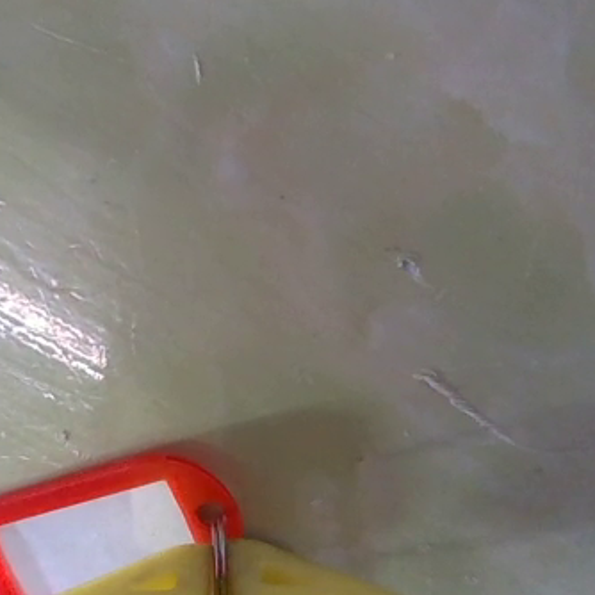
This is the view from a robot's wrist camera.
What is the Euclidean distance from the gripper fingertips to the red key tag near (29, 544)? I estimate 1.2 in.
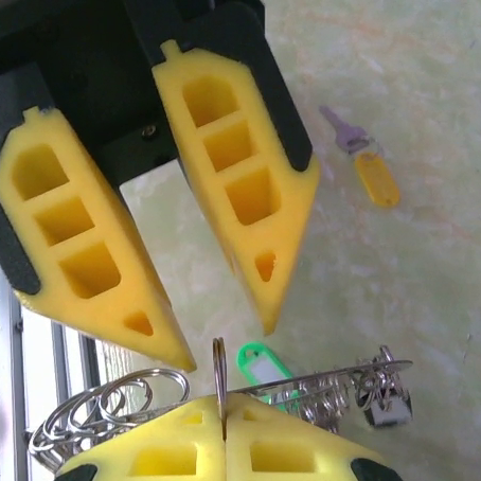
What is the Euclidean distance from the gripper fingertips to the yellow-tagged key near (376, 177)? I estimate 10.3 in.
